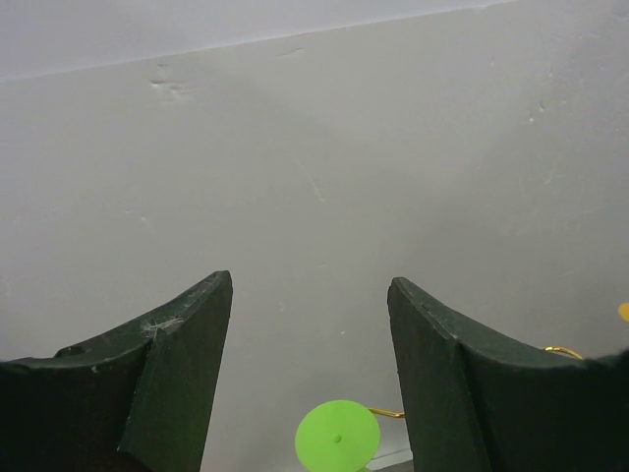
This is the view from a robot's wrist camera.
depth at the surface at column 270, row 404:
51.8 centimeters
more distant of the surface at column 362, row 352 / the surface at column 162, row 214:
the surface at column 362, row 352
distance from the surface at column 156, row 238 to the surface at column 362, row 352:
29.6 centimeters
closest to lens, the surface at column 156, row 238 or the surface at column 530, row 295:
the surface at column 156, row 238
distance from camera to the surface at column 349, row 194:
43.1 centimeters
